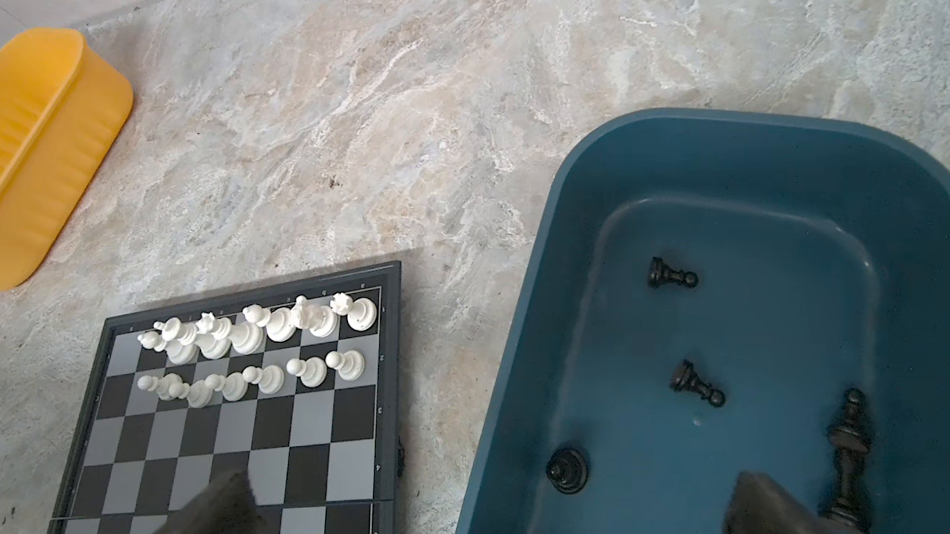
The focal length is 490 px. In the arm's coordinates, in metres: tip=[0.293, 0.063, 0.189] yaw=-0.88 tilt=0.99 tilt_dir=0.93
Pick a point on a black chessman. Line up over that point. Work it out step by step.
Black chessman: at (687, 380)
Going straight down, the gripper lands at: (603, 497)
Gap right in the image ≈ 0.047 m
Gap up in the image ≈ 0.047 m
Image right, in the arm's axes = (cos(yaw), sin(yaw)) = (cos(-0.88), sin(-0.88)) = (0.637, -0.771)
Image up, in the arm's axes = (-sin(yaw), cos(yaw)) = (0.771, 0.637)
Move = gap right × image right + gap up × image up = 0.047 × (0.637, -0.771) + 0.047 × (0.771, 0.637) = (0.066, -0.006) m
Target = tip + move = (0.293, 0.063) + (0.066, -0.006) = (0.359, 0.057) m
Length of the move = √(0.066² + (-0.006)²) = 0.066 m
Lined up before the move (within 0.02 m)? 0.066 ≥ 0.02, so no
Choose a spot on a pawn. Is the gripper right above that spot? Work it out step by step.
Pawn: at (345, 361)
Going straight down, the gripper lands at: (603, 497)
Gap right in the image ≈ -0.134 m
Gap up in the image ≈ 0.065 m
Image right, in the arm's axes = (cos(yaw), sin(yaw)) = (cos(-0.88), sin(-0.88)) = (0.637, -0.771)
Image up, in the arm's axes = (-sin(yaw), cos(yaw)) = (0.771, 0.637)
Move = gap right × image right + gap up × image up = -0.134 × (0.637, -0.771) + 0.065 × (0.771, 0.637) = (-0.035, 0.145) m
Target = tip + move = (0.293, 0.063) + (-0.035, 0.145) = (0.258, 0.208) m
Length of the move = √((-0.035)² + 0.145²) = 0.149 m
Lined up (within 0.02 m)? 0.149 ≥ 0.02, so no
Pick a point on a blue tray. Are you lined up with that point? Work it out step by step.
Blue tray: at (824, 227)
Going straight down, the gripper lands at: (603, 497)
Gap right in the image ≈ 0.126 m
Gap up in the image ≈ 0.114 m
Image right, in the arm's axes = (cos(yaw), sin(yaw)) = (cos(-0.88), sin(-0.88)) = (0.637, -0.771)
Image up, in the arm's axes = (-sin(yaw), cos(yaw)) = (0.771, 0.637)
Move = gap right × image right + gap up × image up = 0.126 × (0.637, -0.771) + 0.114 × (0.771, 0.637) = (0.168, -0.025) m
Target = tip + move = (0.293, 0.063) + (0.168, -0.025) = (0.461, 0.038) m
Length of the move = √(0.168² + (-0.025)²) = 0.170 m
Lined up (within 0.02 m)? 0.170 ≥ 0.02, so no
